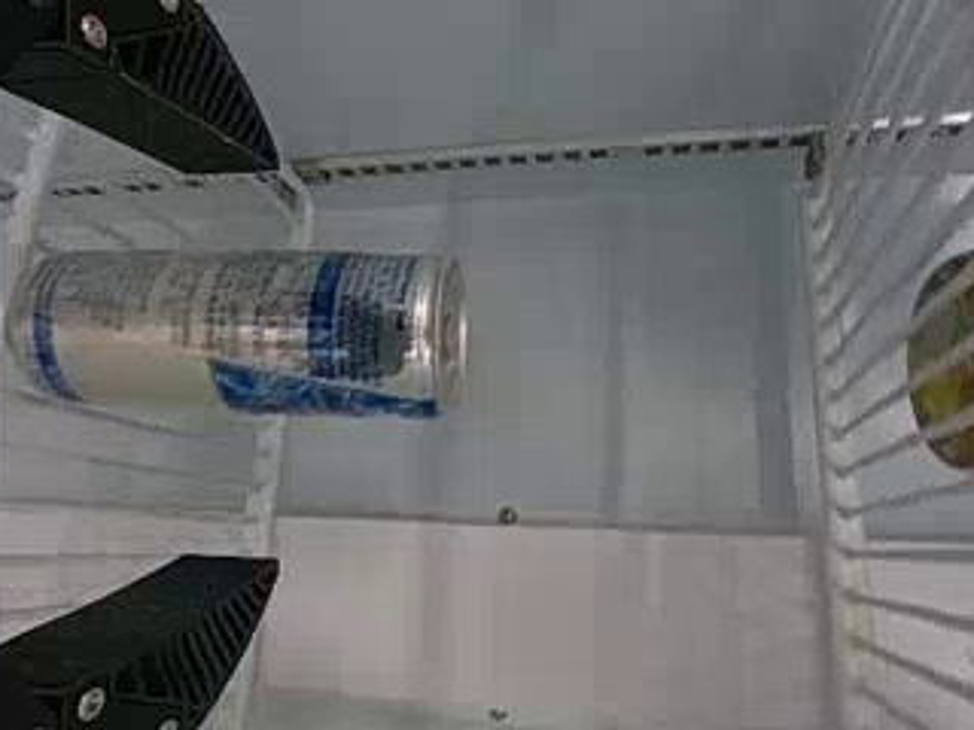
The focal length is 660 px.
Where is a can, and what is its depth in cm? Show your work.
Pixel: (254, 333)
Endpoints: (233, 408), (239, 253)
Apparent span = sqrt((239 - 233)^2 + (408 - 253)^2) = 155 px
Actual span: about 4.7 cm
Depth = focal length * actual span / apparent span = 660 * 4.7 / 155 = 20.0 cm
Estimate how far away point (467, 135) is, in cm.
33.9
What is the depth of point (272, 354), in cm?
19.1
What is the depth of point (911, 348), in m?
0.207
